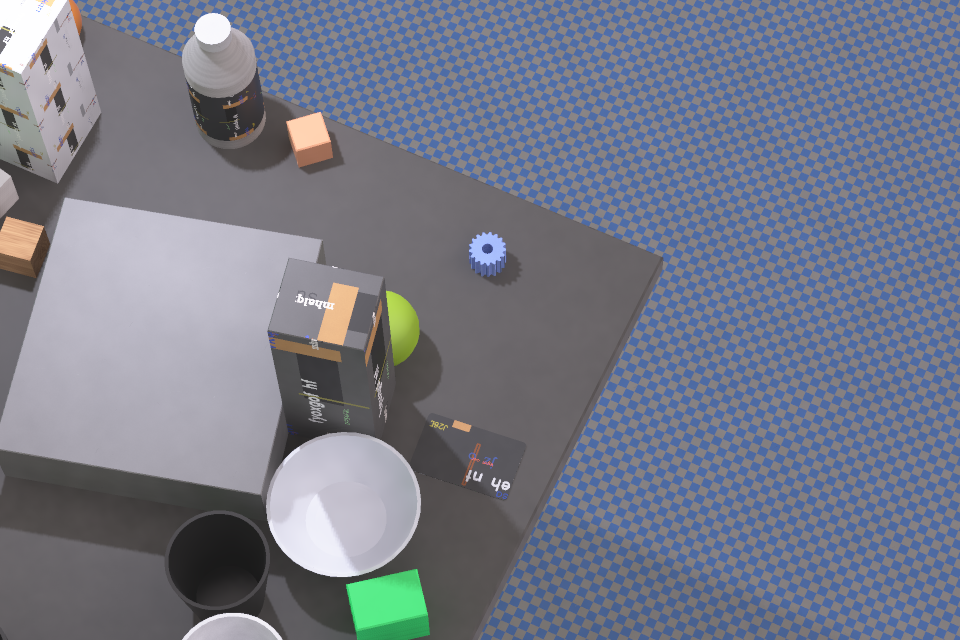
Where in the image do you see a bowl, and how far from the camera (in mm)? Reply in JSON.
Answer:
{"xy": [343, 504], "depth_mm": 2195}

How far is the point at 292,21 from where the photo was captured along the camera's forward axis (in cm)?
329.7

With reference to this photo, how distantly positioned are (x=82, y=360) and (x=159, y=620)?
0.729 feet

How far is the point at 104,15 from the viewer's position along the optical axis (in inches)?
130.10

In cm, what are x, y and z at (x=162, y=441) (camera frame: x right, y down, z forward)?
(-25.6, 9.8, 216.0)

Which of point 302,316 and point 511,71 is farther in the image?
point 511,71

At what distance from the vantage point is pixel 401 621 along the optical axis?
6.903 feet

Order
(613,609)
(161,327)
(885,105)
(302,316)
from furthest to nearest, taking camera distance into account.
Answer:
(885,105) → (613,609) → (161,327) → (302,316)

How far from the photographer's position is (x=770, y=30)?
3281mm

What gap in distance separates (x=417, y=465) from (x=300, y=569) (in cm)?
13.0

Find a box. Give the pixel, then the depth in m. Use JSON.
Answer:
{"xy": [153, 360], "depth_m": 2.191}

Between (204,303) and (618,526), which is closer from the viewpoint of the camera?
(204,303)

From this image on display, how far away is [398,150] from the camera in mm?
2338

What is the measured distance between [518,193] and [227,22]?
1.010 m

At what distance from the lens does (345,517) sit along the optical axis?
2.190m

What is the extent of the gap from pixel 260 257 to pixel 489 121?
1.040 metres

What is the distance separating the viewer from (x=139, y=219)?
88.40 inches

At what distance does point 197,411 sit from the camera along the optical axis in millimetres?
2171

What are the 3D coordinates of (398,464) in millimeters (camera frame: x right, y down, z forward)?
(-66, 118, 2179)
